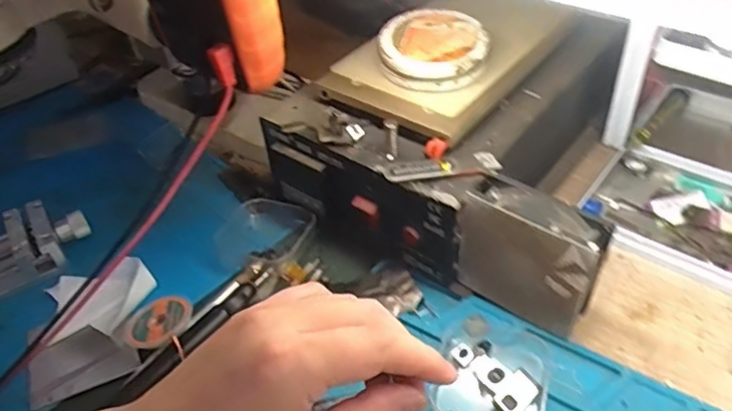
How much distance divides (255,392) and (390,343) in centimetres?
5.8

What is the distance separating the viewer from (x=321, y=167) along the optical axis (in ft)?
1.343

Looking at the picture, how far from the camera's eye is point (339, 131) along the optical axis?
15.30 inches

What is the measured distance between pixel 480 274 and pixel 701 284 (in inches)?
5.92

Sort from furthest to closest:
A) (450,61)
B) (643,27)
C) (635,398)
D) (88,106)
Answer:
(88,106) → (643,27) → (450,61) → (635,398)

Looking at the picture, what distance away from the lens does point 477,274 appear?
1.247ft

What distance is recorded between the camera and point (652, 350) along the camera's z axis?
37.0cm

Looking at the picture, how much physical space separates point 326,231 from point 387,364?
192mm

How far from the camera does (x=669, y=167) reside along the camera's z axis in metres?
0.482

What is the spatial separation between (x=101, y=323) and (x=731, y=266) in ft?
1.405

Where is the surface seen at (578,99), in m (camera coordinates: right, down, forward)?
(0.166, -0.083, 0.466)

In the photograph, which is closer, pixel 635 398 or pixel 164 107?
pixel 635 398

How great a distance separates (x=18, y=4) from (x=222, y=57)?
13.0 centimetres

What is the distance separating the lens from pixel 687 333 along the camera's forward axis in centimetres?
37.4

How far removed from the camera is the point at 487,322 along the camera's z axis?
379 millimetres

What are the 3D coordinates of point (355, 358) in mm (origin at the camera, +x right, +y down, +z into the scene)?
(-4, 62, 240)

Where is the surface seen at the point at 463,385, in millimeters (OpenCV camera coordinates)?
(57, 105, 348)

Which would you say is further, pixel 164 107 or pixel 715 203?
pixel 164 107

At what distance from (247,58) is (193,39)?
103 millimetres

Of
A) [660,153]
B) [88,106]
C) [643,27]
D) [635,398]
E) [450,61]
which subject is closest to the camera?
[635,398]

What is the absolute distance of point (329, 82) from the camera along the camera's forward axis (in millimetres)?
420

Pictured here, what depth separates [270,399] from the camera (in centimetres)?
23.0

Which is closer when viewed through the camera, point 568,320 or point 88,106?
point 568,320
